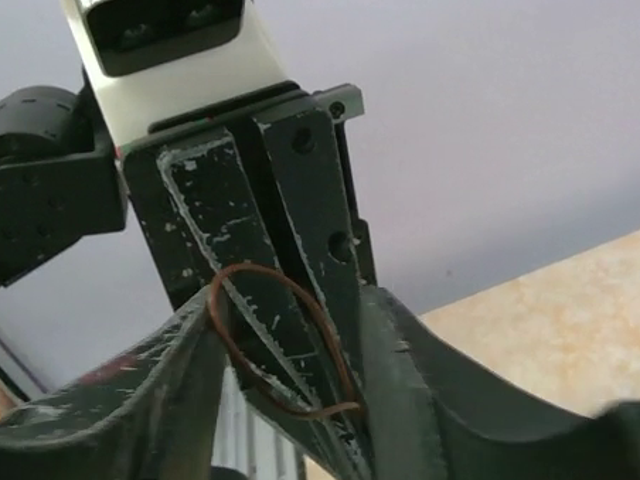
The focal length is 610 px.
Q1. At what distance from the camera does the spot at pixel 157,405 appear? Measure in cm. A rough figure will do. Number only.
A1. 8

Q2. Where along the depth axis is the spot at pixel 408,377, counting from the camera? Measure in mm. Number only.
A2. 89

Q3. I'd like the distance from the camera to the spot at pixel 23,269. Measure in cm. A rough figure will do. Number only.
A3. 26

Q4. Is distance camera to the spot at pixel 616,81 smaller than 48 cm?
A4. no

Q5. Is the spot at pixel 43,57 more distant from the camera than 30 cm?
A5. yes

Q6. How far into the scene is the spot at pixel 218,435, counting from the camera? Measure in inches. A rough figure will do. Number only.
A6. 26

